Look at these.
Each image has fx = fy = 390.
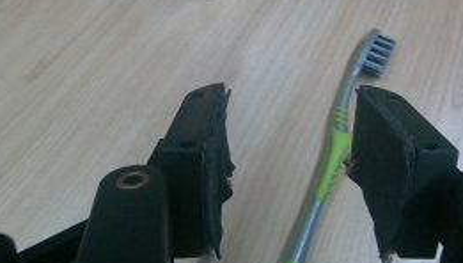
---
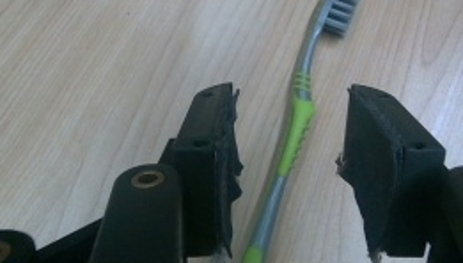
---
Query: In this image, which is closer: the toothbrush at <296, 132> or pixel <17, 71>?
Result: The toothbrush at <296, 132>.
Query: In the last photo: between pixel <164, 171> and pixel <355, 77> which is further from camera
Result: Pixel <355, 77>.
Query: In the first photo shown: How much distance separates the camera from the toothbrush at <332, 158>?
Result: 189 mm.
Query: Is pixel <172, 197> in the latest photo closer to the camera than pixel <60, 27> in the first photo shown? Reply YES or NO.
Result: YES.
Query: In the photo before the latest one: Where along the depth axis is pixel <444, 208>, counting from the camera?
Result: 76 mm.
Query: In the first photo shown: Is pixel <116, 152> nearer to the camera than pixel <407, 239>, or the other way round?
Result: Pixel <407, 239>.
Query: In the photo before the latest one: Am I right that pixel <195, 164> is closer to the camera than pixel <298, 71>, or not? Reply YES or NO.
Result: YES.
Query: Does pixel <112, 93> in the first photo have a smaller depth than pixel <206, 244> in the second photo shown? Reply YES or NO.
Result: NO.
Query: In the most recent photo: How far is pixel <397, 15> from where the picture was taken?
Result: 196 mm.
